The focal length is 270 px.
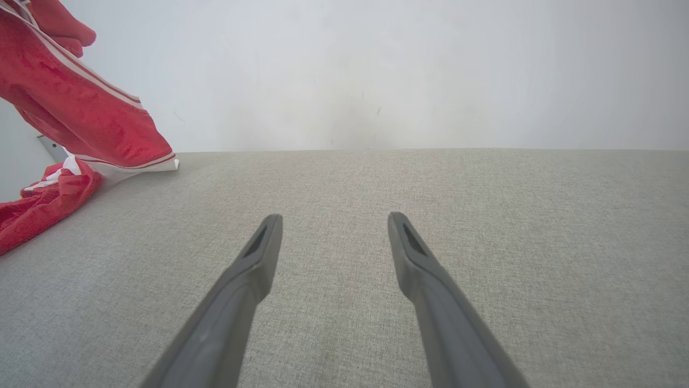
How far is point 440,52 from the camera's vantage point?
1.582ft

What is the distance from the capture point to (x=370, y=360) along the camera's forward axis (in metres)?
0.145

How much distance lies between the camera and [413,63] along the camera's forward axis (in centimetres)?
50.5

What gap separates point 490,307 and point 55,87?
454 millimetres

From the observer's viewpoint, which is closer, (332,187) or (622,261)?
(622,261)

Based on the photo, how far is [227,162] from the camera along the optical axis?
0.416 m

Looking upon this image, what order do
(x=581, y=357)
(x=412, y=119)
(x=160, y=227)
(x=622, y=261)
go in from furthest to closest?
(x=412, y=119) > (x=160, y=227) > (x=622, y=261) > (x=581, y=357)

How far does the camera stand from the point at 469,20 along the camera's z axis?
1.454 ft

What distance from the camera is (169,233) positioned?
262mm

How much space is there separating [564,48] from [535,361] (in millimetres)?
516

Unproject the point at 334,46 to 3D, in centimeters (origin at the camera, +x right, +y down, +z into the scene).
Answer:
(-1.9, -29.4, 52.7)

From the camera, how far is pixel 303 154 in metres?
0.419

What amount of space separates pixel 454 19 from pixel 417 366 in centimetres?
52.3

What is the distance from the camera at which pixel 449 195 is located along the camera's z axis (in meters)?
0.257

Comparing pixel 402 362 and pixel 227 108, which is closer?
pixel 402 362

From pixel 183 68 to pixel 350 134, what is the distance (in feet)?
1.507

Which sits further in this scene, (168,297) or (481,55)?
(481,55)

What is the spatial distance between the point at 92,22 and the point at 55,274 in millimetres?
777

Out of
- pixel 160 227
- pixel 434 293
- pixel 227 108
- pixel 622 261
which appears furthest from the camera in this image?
pixel 227 108

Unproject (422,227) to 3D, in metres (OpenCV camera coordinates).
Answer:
(0.066, 0.029, 0.222)

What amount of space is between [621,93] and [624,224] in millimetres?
403

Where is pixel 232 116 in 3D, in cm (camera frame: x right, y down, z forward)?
(-29.3, -20.1, 69.0)

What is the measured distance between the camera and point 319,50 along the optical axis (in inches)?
21.25
